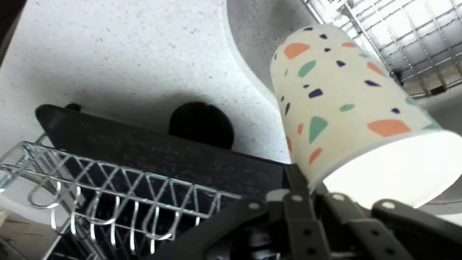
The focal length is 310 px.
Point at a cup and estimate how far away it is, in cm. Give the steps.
Location: (341, 95)
Edges: (306, 178), (396, 82)
Size in pixels = √((396 − 306)² + (178 − 82)²) = 132 px
Real size ≈ 6.9 cm
Depth = focal length × real size / size in pixels = 310 × 6.9 / 132 = 16.2 cm
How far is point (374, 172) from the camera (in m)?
0.190
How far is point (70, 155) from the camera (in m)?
0.329
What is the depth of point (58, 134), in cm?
34.5
